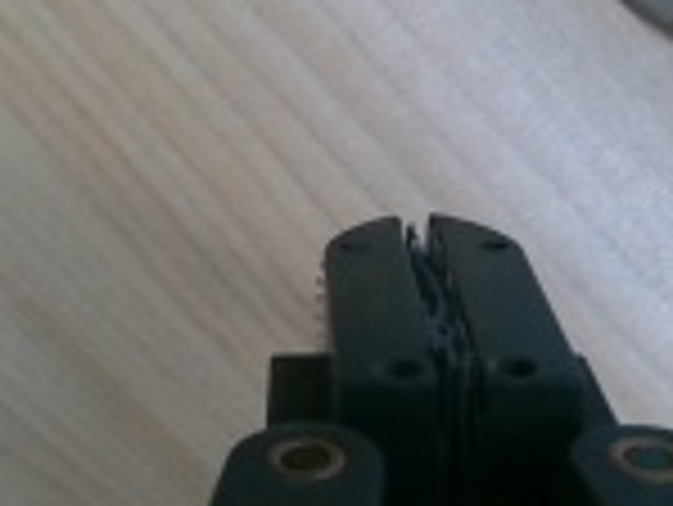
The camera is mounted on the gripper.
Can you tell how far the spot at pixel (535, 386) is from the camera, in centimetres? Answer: 8.1cm.
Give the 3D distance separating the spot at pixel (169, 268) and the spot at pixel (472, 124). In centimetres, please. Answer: 7.3cm.
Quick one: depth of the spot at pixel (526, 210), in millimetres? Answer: 211mm.
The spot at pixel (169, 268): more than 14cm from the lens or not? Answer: Yes.
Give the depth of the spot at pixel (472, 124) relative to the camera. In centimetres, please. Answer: 21.2cm.
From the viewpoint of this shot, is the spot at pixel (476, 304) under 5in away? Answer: Yes.
